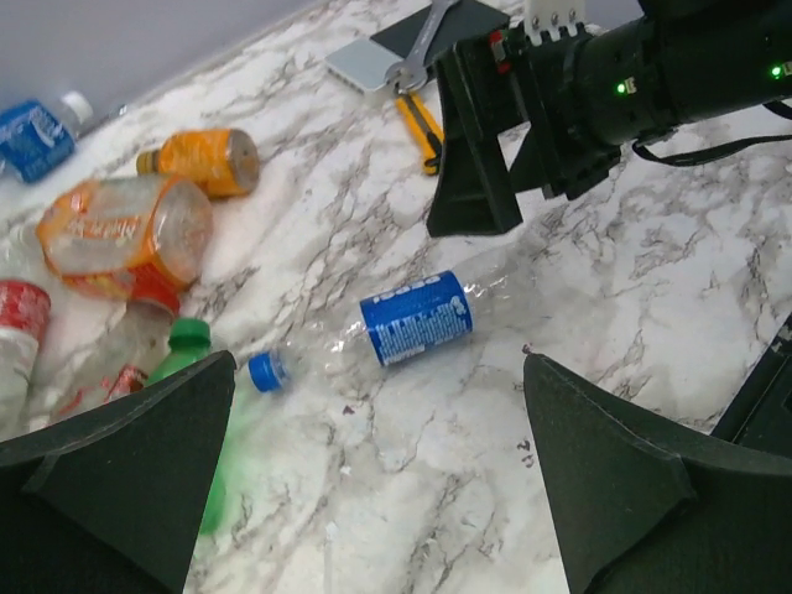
Of the yellow utility knife at x=422, y=124 and the green bottle at x=191, y=337, how many sit further right in the photo than the green bottle at x=191, y=337: one or none?

One.

If the robot exchanged the positions of the green bottle at x=191, y=337 and the yellow utility knife at x=422, y=124, would the yellow utility knife at x=422, y=124 appear on the right or left of the green bottle at x=191, y=337?

Left.

If the robot collected items in top-down order as shown in the photo, which of the green bottle at x=191, y=337 or the yellow utility knife at x=422, y=124 would be collected earlier?

The yellow utility knife.

